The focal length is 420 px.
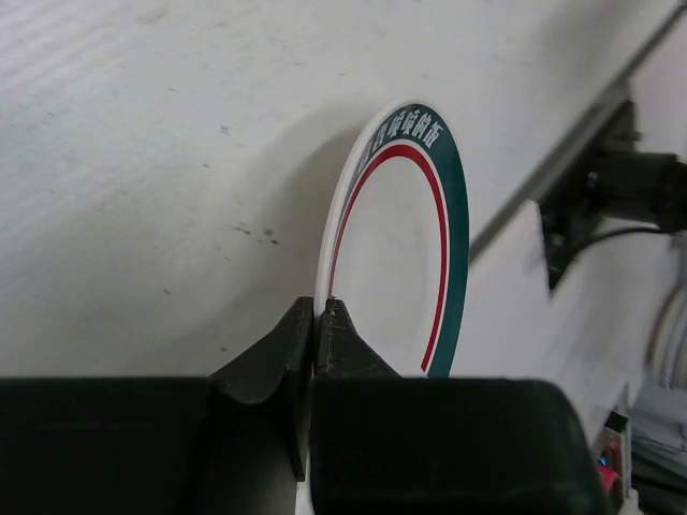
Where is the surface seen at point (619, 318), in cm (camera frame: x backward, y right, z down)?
(-59.2, 40.4, 8.0)

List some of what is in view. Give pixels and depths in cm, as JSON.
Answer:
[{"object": "teal-rimmed plate", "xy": [403, 246], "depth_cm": 24.0}]

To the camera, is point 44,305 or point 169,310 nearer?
point 44,305

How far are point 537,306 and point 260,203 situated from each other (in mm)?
315

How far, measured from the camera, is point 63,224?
145 mm

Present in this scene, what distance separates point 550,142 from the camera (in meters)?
0.349

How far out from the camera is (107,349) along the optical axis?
0.163 metres

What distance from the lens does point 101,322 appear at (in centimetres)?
16.0

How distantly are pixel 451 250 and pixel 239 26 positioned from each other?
171 millimetres

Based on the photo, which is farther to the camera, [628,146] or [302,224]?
[628,146]

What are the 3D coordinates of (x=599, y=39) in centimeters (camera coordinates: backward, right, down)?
(-36.4, 23.1, -19.5)

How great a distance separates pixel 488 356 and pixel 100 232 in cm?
31.2

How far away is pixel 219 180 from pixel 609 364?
25.81 inches

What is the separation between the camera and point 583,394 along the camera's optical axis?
1.853 ft

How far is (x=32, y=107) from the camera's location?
0.132 meters

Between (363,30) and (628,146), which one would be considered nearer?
(363,30)

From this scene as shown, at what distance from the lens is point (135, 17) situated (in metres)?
0.144

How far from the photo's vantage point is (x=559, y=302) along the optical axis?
0.434 m
